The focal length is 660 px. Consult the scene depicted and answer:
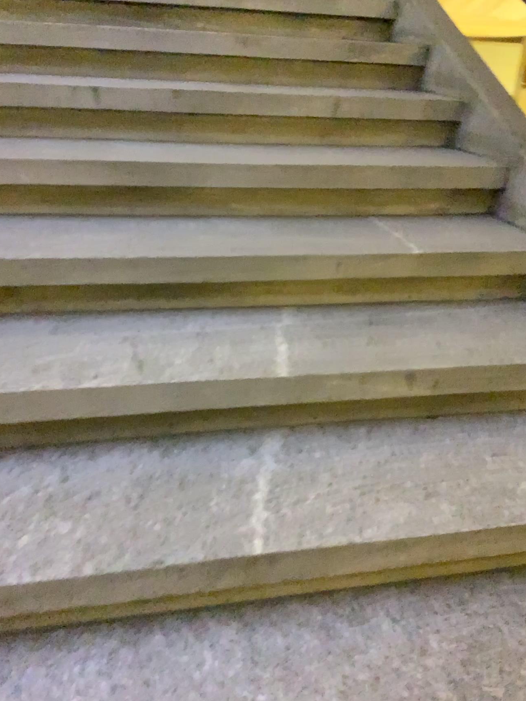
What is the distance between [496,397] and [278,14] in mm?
1821

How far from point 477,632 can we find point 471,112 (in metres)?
1.63

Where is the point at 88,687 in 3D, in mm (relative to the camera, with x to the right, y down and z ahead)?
(-266, 516, 1008)

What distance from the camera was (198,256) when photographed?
5.00ft

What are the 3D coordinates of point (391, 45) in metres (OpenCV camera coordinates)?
(0.49, -1.15, 2.46)

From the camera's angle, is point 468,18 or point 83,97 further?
point 468,18

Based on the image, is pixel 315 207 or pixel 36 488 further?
pixel 315 207

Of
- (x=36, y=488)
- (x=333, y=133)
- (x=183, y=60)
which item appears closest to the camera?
(x=36, y=488)

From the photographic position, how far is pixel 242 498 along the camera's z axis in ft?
3.94

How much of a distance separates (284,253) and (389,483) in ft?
1.96

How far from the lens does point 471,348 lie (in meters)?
1.48

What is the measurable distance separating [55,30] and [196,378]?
1589 mm

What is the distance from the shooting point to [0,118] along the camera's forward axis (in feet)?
6.13

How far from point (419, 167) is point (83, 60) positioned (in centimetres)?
119

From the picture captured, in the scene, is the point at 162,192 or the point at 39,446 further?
the point at 162,192

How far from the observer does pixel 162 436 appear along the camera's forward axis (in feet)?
4.43

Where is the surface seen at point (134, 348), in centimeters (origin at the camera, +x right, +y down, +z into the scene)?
(-27, 0, 138)

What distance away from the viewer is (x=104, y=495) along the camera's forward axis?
3.89 ft

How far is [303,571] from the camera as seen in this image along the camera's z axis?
1.15 m

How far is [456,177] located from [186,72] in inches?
37.5

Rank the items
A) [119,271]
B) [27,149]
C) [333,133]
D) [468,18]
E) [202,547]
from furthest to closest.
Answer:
[468,18] → [333,133] → [27,149] → [119,271] → [202,547]

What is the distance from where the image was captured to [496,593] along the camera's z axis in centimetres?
124

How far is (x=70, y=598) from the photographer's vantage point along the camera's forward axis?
1.04 metres
